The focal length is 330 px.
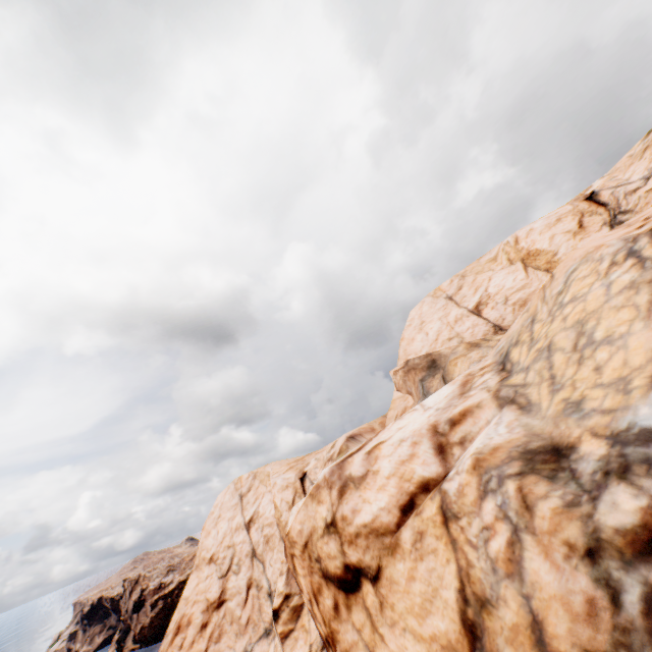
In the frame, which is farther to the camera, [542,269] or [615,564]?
[542,269]

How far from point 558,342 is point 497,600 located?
24.9 ft

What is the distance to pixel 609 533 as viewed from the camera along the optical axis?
6.78 m

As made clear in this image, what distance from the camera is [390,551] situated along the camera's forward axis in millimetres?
11297

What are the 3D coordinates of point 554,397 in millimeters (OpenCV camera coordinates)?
(6906, 2169, 9844)

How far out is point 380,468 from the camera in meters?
12.9

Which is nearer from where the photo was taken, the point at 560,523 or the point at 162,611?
the point at 560,523

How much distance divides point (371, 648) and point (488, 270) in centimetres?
3340

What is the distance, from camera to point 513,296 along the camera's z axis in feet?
99.9

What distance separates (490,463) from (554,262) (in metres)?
24.5

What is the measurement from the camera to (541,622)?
7242 mm

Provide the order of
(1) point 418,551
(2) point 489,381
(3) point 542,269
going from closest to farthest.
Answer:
(1) point 418,551 < (2) point 489,381 < (3) point 542,269

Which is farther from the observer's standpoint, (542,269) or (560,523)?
(542,269)

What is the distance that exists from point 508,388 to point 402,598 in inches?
309

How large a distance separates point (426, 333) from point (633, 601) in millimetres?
31933

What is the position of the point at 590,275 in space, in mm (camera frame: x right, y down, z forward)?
(8825, -1683, 10883)

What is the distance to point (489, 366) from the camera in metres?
14.1

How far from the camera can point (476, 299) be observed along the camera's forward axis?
3462cm

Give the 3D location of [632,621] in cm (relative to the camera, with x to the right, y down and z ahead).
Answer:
(589, 570, 628)

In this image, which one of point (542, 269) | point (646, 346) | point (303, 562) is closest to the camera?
point (646, 346)

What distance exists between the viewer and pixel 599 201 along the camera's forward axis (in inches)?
997

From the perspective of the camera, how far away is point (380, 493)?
40.9 ft

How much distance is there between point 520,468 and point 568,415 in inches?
80.1
